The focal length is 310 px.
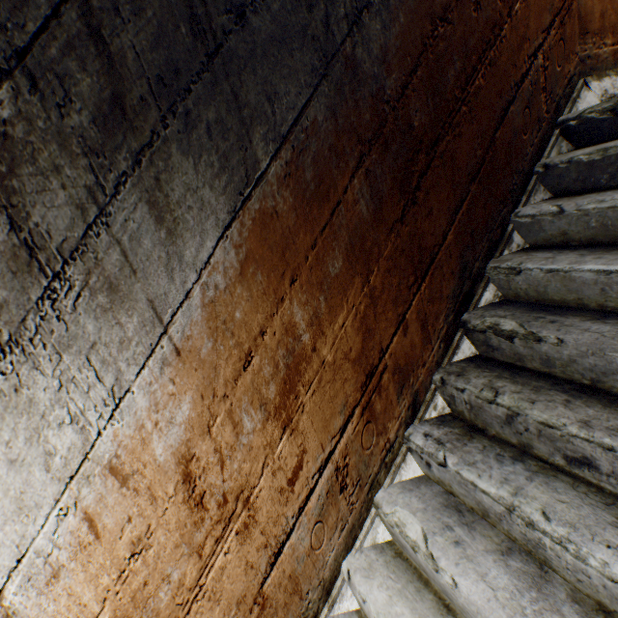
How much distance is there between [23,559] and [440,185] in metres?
1.84

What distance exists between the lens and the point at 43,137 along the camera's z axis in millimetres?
702

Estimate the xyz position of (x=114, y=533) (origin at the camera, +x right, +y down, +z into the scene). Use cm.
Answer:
(-56, 65, 90)

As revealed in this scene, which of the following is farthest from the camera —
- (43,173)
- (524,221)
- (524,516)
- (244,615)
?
(524,221)

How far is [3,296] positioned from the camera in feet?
2.34

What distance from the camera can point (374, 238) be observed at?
1.20 m

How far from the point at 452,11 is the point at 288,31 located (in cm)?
77

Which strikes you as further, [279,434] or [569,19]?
[569,19]

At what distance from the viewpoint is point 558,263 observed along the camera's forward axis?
1.30 metres

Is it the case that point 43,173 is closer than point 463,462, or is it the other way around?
point 43,173

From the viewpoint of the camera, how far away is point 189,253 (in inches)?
35.0

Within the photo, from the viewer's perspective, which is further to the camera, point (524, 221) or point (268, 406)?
point (524, 221)

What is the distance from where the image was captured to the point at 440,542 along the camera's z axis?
1.14 m

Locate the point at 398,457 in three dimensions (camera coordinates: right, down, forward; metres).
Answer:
(0.41, 0.68, 1.43)

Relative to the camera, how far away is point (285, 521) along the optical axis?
1181 mm

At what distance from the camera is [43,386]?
771mm

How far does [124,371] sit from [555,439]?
54.5 inches

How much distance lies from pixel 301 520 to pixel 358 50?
174 cm

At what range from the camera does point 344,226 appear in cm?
112

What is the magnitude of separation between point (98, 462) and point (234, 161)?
0.93m

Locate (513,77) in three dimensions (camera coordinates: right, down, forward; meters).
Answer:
(0.96, -1.09, 1.45)

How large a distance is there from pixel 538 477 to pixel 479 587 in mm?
401

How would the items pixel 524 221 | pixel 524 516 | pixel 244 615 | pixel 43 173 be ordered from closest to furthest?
1. pixel 43 173
2. pixel 524 516
3. pixel 244 615
4. pixel 524 221
